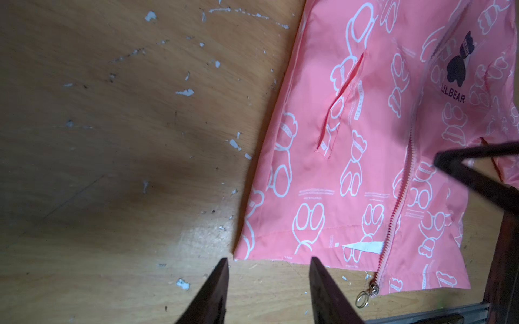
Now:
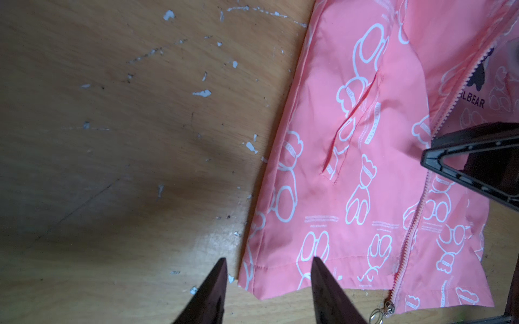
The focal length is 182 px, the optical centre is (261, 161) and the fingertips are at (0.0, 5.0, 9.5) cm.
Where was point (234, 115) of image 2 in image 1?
[217, 113]
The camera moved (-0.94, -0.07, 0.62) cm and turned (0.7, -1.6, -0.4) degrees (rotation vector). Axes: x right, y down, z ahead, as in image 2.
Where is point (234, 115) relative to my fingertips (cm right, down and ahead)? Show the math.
Same point in image 1: (217, 113)
Lens distortion: small
Without the rotation = (217, 113) rotated by (-0.7, 1.6, 0.4) degrees = (223, 115)
Parallax in x = 223 - 234 = -11 px
Pixels from centre = 223 - 261 = -38 px
Depth = (focal length * move right - pixels from centre * move ahead) / parallax = (182 * (-0.94) - (-38) * 0.62) / (-11) = (-171.08 - (-23.56)) / (-11) = -147.52 / (-11) = 13.4 cm
Right of the camera ~ -2.0 cm
Down from the camera ~ -3.2 cm
Offset = (right, down, depth) - fingertips = (-2.0, -3.2, 13.4) - (0.0, 5.0, 9.5) = (-2.0, -8.2, 3.9) cm
Between the fingers? no
